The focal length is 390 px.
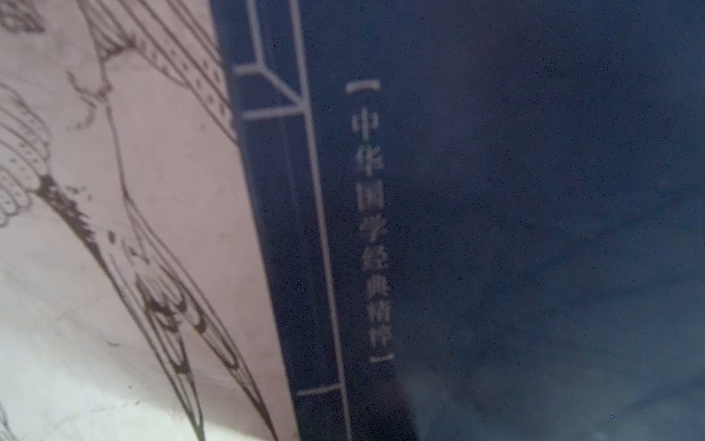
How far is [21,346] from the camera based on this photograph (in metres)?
0.091

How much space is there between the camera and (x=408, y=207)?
63 mm

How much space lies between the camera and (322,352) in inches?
2.93

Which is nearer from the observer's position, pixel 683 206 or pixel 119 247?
pixel 683 206

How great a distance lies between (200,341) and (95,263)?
1.02 inches

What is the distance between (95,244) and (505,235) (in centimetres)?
7.8

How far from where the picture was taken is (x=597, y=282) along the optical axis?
66mm

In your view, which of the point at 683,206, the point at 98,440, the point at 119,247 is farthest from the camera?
the point at 98,440

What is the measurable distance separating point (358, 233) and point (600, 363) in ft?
0.169

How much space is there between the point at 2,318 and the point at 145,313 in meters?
0.033

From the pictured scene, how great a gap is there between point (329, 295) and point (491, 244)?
29mm

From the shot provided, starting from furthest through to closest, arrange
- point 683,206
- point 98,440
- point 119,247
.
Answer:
point 98,440 > point 119,247 > point 683,206

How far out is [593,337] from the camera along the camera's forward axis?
0.069 meters

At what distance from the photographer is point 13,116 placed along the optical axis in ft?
0.237

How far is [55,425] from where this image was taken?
100 millimetres

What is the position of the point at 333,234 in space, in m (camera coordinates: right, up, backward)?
(-0.003, -0.002, -0.065)

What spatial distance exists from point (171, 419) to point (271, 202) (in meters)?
0.068

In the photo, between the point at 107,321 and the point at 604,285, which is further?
the point at 107,321

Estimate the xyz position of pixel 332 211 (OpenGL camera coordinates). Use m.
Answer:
(-0.003, 0.001, -0.064)

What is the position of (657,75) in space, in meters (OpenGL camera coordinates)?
(0.042, 0.018, -0.055)

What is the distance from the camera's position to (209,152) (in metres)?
0.073

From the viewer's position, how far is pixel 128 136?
0.237 feet
